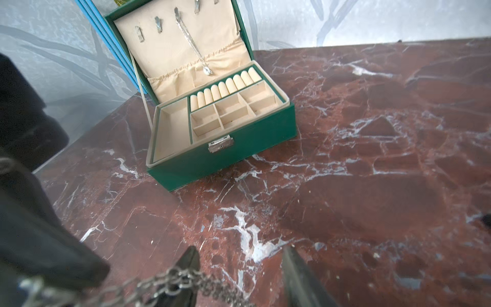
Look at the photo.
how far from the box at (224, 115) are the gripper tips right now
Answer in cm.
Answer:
~21.5 centimetres.
